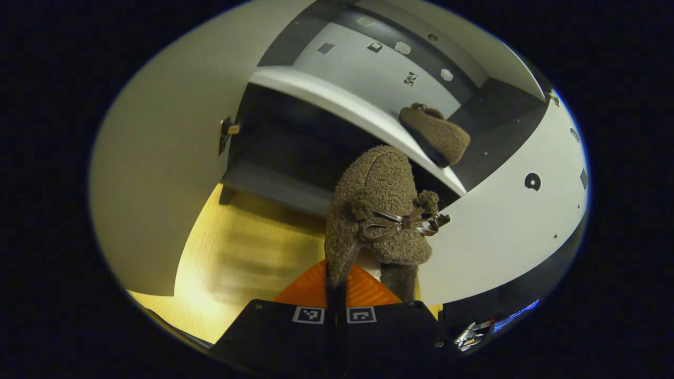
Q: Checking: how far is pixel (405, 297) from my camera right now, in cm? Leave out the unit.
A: 10.0
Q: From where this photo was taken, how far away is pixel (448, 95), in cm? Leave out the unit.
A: 34.6
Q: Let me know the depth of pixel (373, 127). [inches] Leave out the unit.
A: 7.4
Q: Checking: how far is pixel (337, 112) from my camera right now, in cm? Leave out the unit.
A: 17.2
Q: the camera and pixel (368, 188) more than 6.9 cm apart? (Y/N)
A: Y
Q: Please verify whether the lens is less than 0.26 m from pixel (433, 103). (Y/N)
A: N
